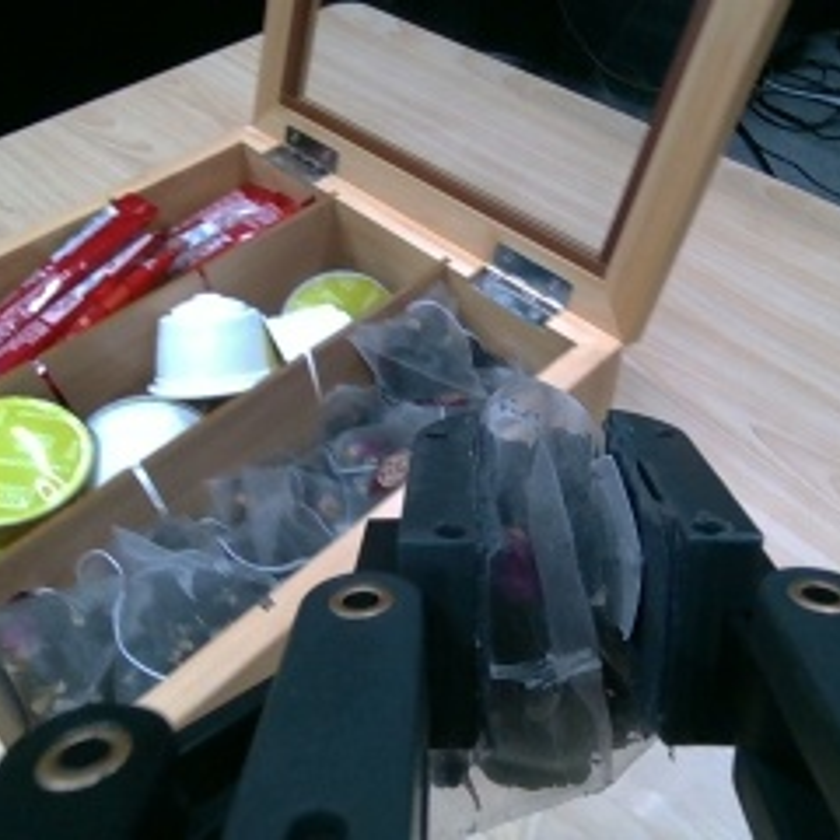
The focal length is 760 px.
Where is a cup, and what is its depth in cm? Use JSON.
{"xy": [215, 355], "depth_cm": 28.0}
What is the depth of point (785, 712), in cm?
6.5
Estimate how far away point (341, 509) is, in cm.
26.2
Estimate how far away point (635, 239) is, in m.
0.262
